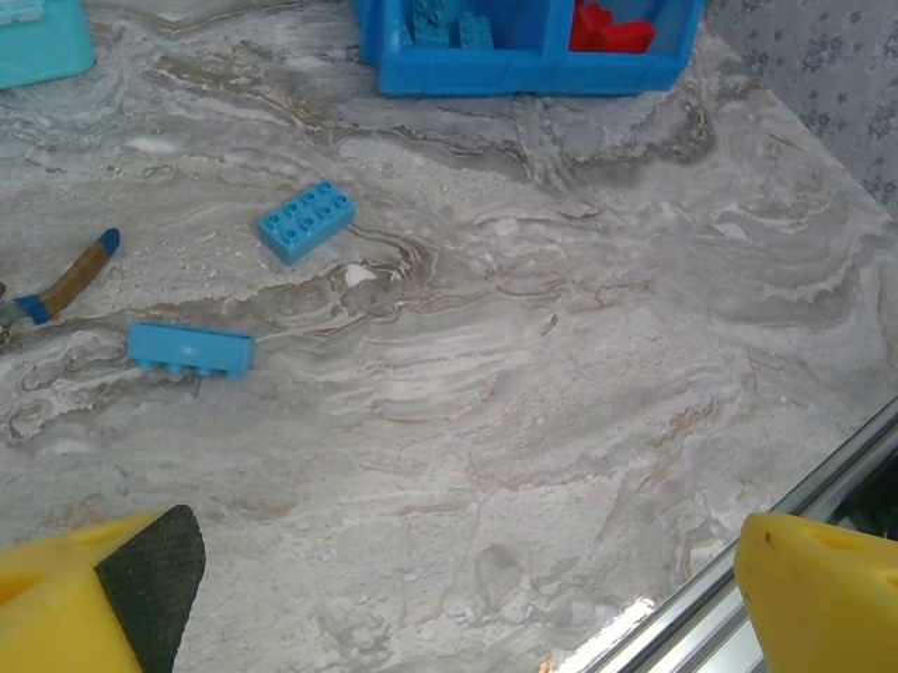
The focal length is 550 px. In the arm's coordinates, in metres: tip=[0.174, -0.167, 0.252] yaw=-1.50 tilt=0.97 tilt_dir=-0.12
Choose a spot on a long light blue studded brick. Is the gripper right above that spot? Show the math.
Long light blue studded brick: pixel (157, 344)
Spot straight below the gripper: (350, 605)
Gap right in the picture: about -0.120 m
Gap up in the picture: about 0.128 m
Picture right, in the arm's axes = (cos(yaw), sin(yaw)) = (cos(-1.50), sin(-1.50)) = (0.071, -0.997)
Picture up, in the arm's axes = (-sin(yaw), cos(yaw)) = (0.997, 0.071)
Move = gap right * picture right + gap up * picture up = -0.120 * (0.071, -0.997) + 0.128 * (0.997, 0.071) = (0.119, 0.129) m
New position = tip + move = (0.174, -0.167) + (0.119, 0.129) = (0.293, -0.038) m
Distance to move = sqrt(0.119^2 + 0.129^2) = 0.176 m
Lined up (within 0.02 m)? 0.176 >= 0.02, so no
